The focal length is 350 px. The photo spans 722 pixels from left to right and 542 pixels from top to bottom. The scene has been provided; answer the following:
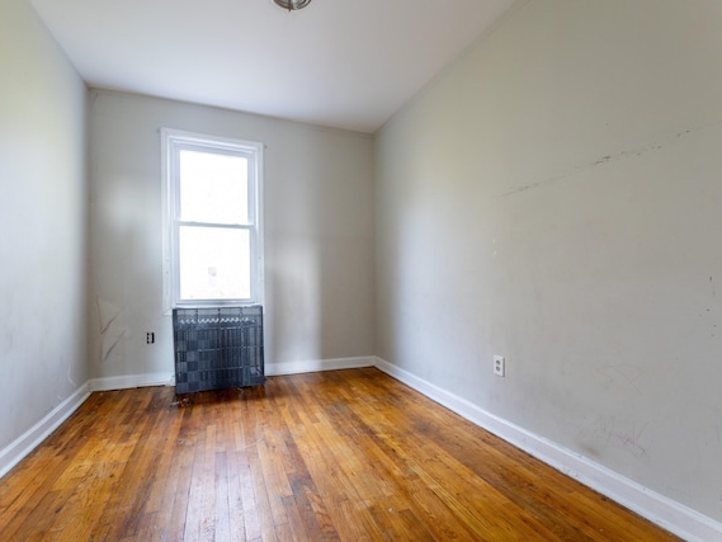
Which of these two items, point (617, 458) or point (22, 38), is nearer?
point (617, 458)

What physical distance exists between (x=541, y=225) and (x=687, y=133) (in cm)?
68

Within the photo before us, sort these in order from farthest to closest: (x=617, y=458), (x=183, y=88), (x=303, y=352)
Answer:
(x=303, y=352) > (x=183, y=88) > (x=617, y=458)

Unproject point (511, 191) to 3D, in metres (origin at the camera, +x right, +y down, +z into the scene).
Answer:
(0.89, -0.47, 2.09)

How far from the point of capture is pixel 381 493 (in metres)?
1.56

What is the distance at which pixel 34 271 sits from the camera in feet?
6.55

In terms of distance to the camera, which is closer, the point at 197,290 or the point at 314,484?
the point at 314,484

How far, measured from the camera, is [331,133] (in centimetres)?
370

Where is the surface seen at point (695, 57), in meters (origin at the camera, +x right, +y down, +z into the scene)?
(1.22, -0.78, 1.31)

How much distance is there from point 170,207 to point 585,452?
3.43 metres

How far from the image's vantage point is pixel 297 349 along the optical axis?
11.6 feet

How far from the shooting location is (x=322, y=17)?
2.12 metres

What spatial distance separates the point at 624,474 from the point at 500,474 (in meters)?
0.51

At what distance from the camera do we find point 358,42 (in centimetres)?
236

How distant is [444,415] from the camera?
2.46m

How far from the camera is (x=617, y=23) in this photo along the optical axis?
1.55m

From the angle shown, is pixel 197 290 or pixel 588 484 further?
pixel 197 290

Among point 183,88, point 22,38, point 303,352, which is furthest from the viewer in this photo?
point 303,352

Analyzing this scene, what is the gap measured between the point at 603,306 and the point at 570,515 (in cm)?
88

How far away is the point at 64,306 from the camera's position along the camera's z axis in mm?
2380

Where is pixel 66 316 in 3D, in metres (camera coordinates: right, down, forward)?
(-2.10, 0.33, 2.42)

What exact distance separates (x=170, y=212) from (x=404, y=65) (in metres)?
2.33

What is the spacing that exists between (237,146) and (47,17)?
59.1 inches
